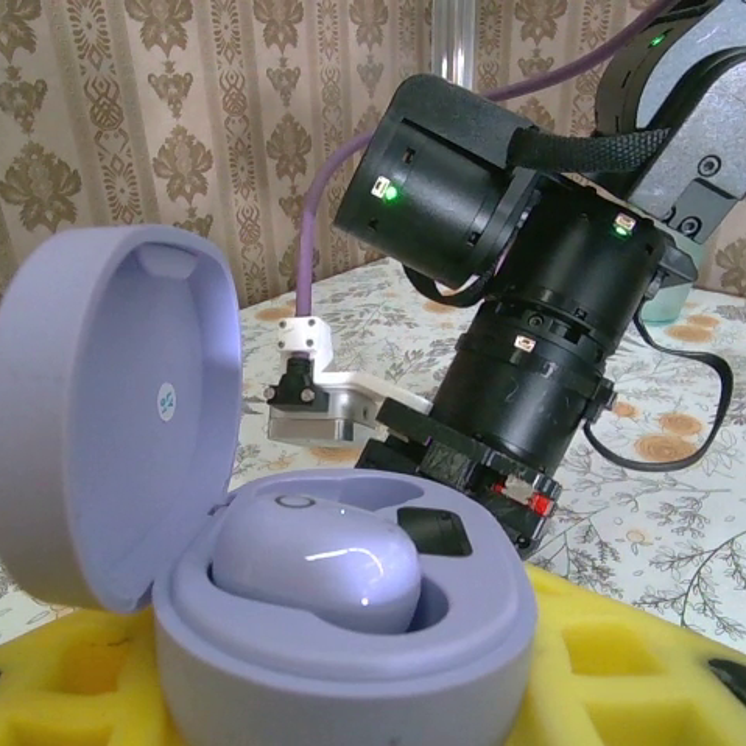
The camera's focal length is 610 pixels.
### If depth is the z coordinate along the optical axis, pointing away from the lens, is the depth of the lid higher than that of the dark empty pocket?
no

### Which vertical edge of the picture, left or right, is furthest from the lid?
right

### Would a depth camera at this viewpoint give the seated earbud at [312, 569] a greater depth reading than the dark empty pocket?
no

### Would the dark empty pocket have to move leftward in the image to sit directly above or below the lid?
yes

